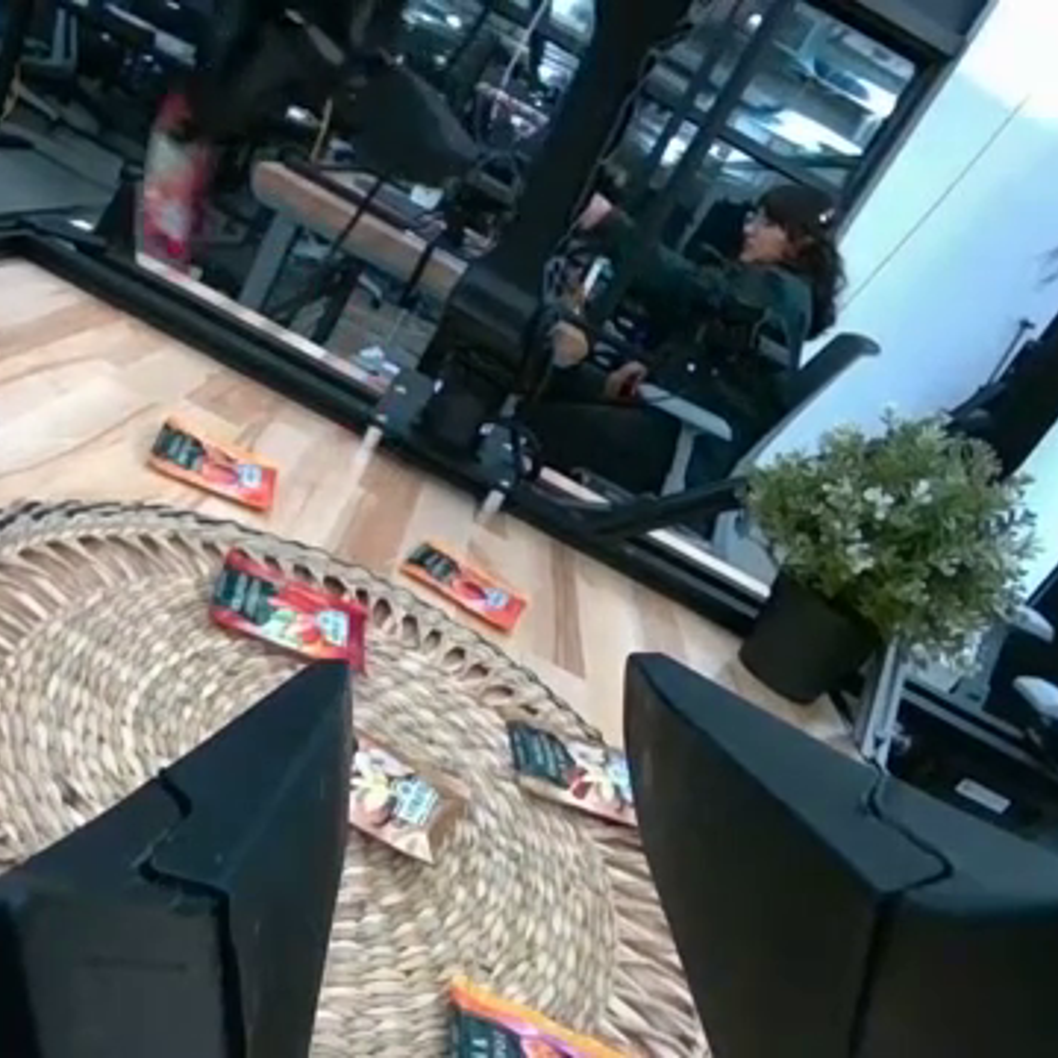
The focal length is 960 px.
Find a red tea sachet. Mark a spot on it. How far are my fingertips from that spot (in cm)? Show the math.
Where the fingertips would meet: at (496, 705), depth ≈ 11.0 cm
Red tea sachet: at (268, 603), depth ≈ 44.9 cm
Forward = object depth − fingertip depth = 44.9 − 11.0 = 33.9 cm
Right of the fingertips ≈ -7.6 cm
Down from the fingertips ≈ 1.2 cm
Distance = √(forward² + right² + down²) = √(33.9² + (-7.6)² + 1.2²) = 34.8 cm
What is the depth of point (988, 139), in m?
3.498
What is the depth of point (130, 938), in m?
0.045
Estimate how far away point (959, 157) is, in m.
3.530
